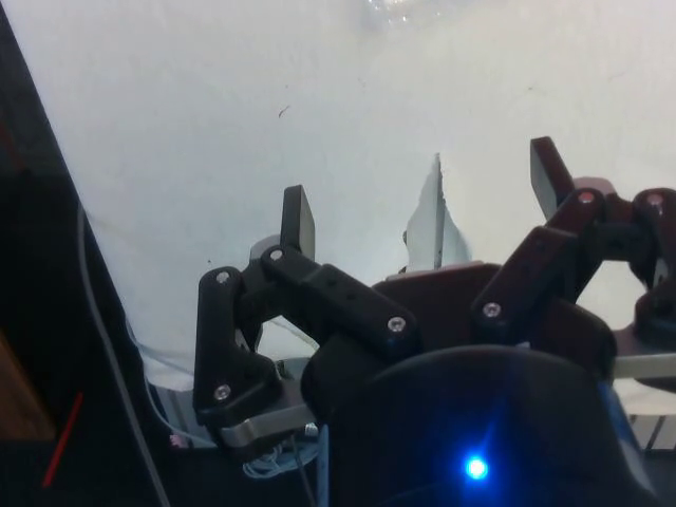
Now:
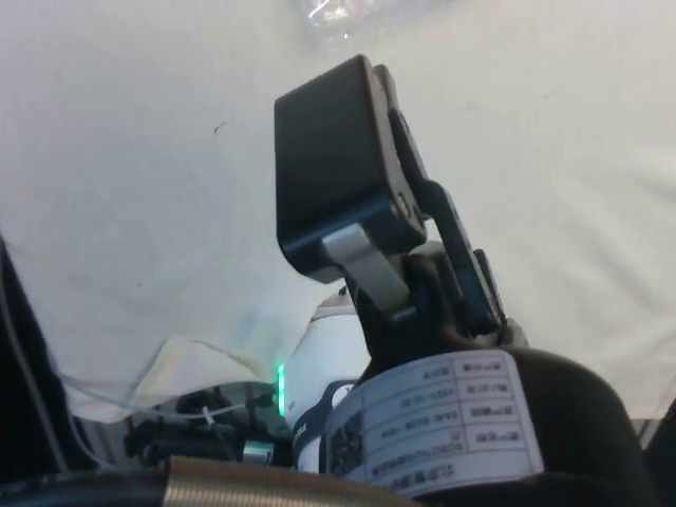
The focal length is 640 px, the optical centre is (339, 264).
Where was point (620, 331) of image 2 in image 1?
out of view
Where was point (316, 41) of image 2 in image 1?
[376, 25]
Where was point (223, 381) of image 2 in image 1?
[286, 356]
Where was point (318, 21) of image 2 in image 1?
[378, 5]
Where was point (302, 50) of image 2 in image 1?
[362, 33]
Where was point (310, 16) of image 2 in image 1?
[370, 1]
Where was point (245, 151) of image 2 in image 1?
[307, 133]
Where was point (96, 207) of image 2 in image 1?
[170, 187]
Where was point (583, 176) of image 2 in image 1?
[650, 158]
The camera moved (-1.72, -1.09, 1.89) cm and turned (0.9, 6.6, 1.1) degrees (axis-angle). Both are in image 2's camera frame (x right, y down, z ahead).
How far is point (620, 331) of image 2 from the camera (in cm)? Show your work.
In image 1: out of view, so can't triangulate
Depth by eye ≈ 78.5 cm
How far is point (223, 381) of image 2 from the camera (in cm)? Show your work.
In image 1: (286, 356)
Lens distortion: small
Without the rotation = (286, 356) rotated by (-0.9, -6.6, -1.1) degrees = (212, 370)
Disparity in x = 212 − 223 = -11 px
Pixels from centre = 212 − 339 = -127 px
Depth = (focal length × move right − pixels from centre × move ahead) ÷ disparity = (640 × (-1.72) − (-127) × 1.89) ÷ (-11) = (-1100.8 − (-240.03)) ÷ (-11) = -860.77 ÷ (-11) = 78.3 cm
